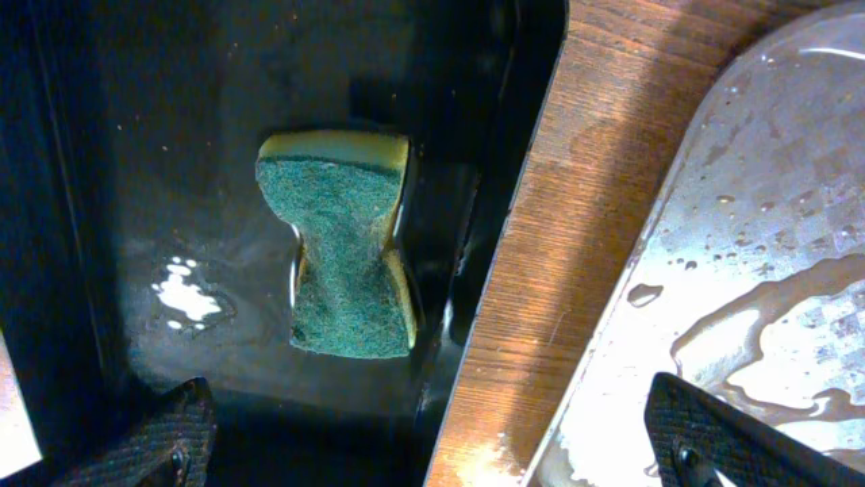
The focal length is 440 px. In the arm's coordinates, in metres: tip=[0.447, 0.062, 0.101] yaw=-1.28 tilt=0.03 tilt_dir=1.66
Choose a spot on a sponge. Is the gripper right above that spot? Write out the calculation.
Sponge: pixel (329, 171)
Going straight down, the gripper lands at: (440, 214)
Error right in the image ≈ -0.039 m
Error up in the image ≈ 0.027 m
Image right, in the arm's axes = (cos(yaw), sin(yaw)) = (cos(-1.28), sin(-1.28)) = (0.287, -0.958)
Image up, in the arm's axes = (-sin(yaw), cos(yaw)) = (0.958, 0.287)
Move = error right · image right + error up · image up = -0.039 · (0.287, -0.958) + 0.027 · (0.958, 0.287) = (0.015, 0.045) m
New position = tip + move = (0.447, 0.062) + (0.015, 0.045) = (0.462, 0.107) m
Distance to move = √(0.015² + 0.045²) = 0.047 m
Lined up (within 0.02 m)? 0.047 ≥ 0.02, so no
